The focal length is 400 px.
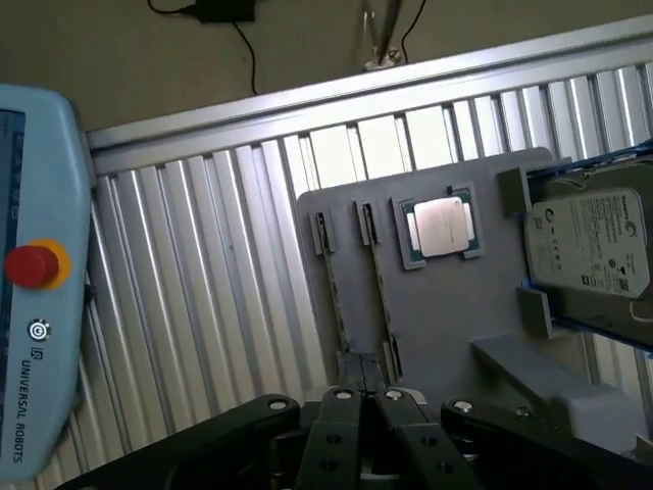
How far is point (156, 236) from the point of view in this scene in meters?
0.332

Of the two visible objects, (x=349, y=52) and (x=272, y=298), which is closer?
(x=272, y=298)

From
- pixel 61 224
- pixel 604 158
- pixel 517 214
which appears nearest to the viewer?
pixel 604 158

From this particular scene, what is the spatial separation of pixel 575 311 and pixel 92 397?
38.2 centimetres

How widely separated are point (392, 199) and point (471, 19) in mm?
1125

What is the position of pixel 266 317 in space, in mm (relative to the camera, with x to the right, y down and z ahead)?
(-49, 57, 334)

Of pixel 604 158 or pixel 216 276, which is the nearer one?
pixel 604 158

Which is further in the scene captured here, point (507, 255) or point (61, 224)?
point (507, 255)

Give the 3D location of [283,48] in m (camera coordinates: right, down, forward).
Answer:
(-0.122, -0.579, 1.148)

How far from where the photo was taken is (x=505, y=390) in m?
0.326

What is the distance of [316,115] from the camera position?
328 millimetres

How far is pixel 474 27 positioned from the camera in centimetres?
116.0

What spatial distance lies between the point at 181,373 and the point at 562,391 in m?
0.277

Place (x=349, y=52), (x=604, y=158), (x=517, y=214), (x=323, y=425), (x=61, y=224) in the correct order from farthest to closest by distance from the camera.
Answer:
(x=349, y=52) > (x=517, y=214) > (x=61, y=224) > (x=604, y=158) > (x=323, y=425)

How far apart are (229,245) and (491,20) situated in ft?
3.941

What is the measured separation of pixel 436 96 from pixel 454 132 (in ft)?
0.107

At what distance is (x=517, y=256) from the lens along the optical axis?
1.056 ft

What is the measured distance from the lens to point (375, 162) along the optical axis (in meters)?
0.328

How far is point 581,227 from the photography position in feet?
0.803

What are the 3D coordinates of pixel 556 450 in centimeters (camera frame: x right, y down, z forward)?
(4.7, 4.1, 8.1)

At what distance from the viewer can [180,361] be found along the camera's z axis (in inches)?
13.17

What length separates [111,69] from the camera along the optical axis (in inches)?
46.00

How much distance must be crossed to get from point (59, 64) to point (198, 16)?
43.7 cm
